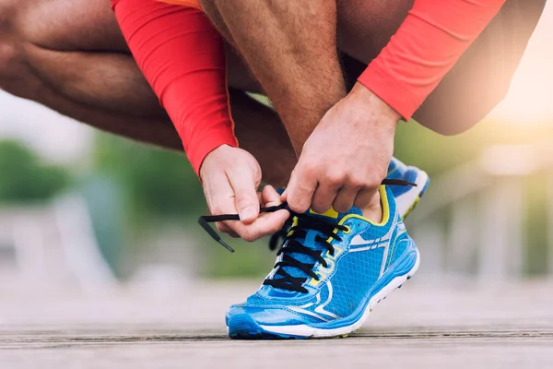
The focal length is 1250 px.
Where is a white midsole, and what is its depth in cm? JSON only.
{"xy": [348, 327], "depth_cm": 160.3}
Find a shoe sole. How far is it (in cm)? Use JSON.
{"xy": [307, 331], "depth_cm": 157.3}
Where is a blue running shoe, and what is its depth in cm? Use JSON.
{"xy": [329, 276], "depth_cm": 162.7}
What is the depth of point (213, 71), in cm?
179.1
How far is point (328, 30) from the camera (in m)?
1.56
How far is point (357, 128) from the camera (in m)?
1.49
